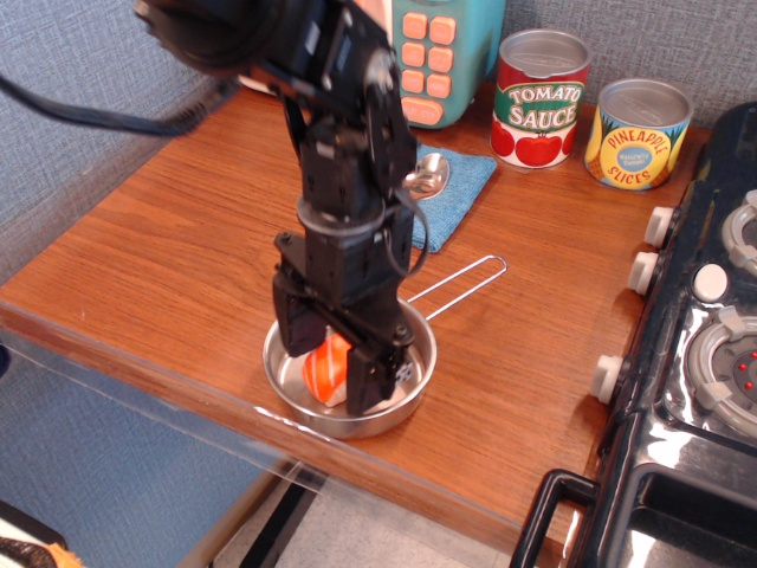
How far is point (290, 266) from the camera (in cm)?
37.5
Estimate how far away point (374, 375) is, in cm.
34.1
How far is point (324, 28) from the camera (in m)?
0.24
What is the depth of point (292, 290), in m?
0.37
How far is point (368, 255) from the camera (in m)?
0.33
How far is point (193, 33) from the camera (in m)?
0.20
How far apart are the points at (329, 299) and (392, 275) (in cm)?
3.5
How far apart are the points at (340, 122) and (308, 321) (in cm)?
12.6
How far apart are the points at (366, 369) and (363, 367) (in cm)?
0.2
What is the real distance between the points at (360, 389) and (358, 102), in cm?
14.4
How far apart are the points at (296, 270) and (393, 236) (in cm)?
5.6
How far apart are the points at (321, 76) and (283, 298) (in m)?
0.16
